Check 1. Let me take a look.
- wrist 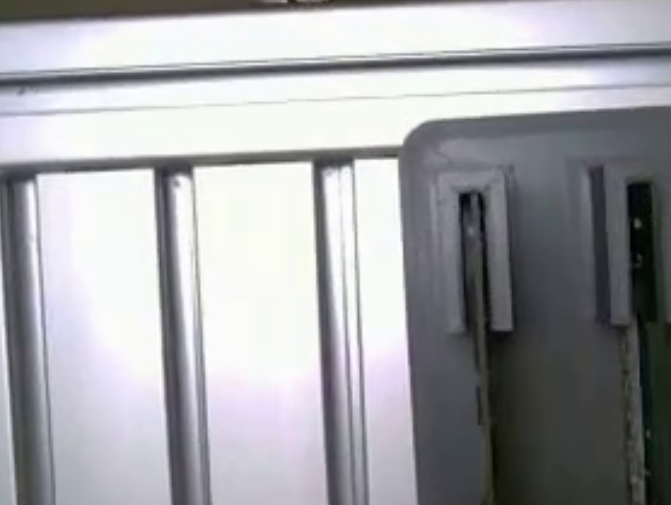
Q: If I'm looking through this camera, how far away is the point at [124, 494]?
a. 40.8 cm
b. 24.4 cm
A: b. 24.4 cm
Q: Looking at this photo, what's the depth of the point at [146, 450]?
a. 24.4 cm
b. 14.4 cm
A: a. 24.4 cm
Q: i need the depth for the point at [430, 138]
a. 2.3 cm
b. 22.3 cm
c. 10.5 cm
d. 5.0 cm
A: b. 22.3 cm
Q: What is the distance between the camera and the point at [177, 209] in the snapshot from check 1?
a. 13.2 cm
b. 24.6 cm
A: b. 24.6 cm
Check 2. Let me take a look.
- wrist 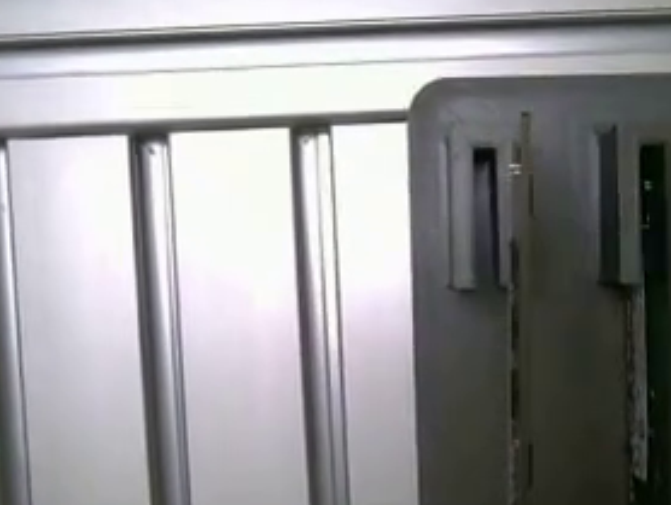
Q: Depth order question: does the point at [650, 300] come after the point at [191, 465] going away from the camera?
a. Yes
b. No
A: b. No
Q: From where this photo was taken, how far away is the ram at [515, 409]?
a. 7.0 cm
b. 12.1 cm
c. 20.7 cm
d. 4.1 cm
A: c. 20.7 cm
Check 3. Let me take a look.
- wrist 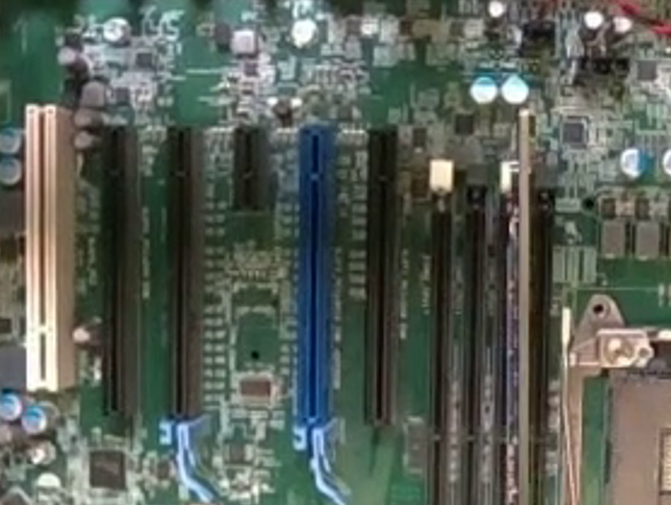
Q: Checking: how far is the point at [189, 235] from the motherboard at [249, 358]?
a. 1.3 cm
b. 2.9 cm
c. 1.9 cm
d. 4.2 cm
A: d. 4.2 cm
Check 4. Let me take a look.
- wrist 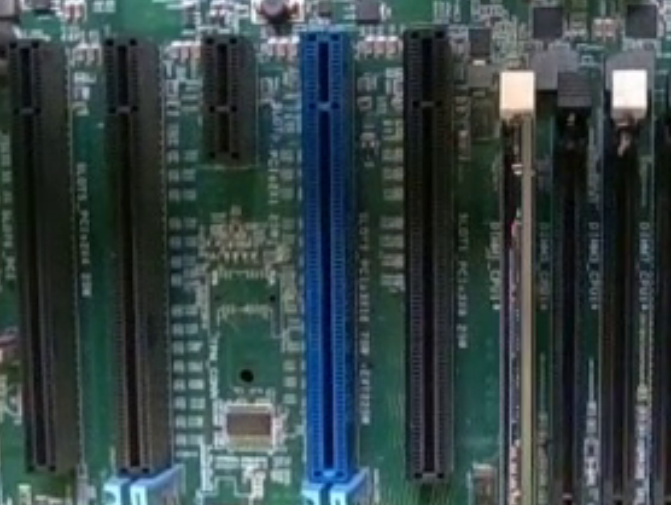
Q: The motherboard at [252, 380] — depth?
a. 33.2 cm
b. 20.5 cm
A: b. 20.5 cm
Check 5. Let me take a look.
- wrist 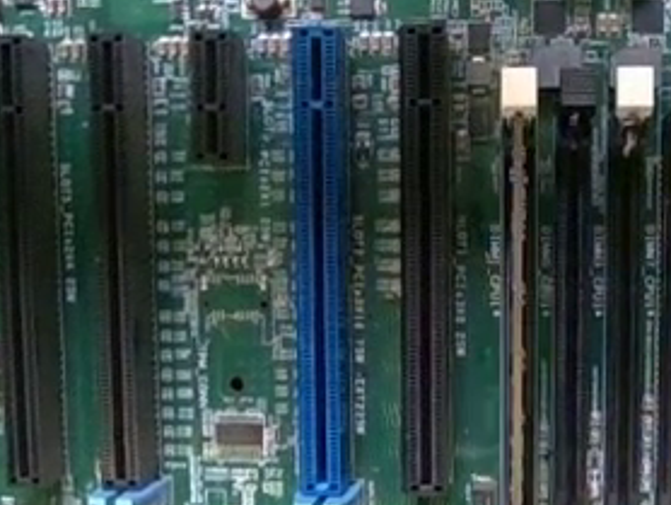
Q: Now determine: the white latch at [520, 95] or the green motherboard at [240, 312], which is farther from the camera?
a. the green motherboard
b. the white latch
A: a. the green motherboard
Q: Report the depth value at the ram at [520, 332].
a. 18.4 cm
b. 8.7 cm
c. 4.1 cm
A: a. 18.4 cm
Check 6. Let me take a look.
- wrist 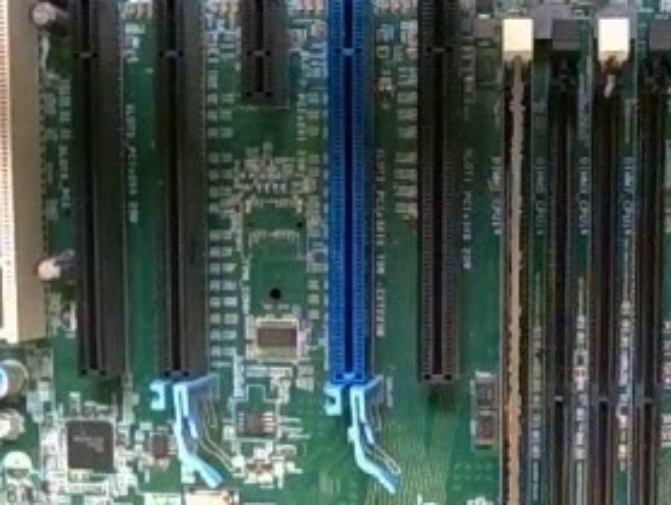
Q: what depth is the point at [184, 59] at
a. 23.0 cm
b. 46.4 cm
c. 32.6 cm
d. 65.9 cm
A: a. 23.0 cm
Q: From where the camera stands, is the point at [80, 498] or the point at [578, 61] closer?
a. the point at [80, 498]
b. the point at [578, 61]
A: b. the point at [578, 61]
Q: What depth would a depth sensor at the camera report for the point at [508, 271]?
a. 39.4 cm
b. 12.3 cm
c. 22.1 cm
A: c. 22.1 cm
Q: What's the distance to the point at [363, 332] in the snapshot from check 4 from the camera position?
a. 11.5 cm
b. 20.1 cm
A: b. 20.1 cm
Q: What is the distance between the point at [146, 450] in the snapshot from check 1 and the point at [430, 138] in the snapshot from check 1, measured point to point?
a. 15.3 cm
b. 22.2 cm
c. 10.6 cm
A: c. 10.6 cm
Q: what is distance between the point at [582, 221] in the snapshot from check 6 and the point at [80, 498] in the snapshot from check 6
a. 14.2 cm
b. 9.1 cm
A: a. 14.2 cm
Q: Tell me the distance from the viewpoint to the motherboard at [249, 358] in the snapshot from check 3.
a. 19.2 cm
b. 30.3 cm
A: b. 30.3 cm
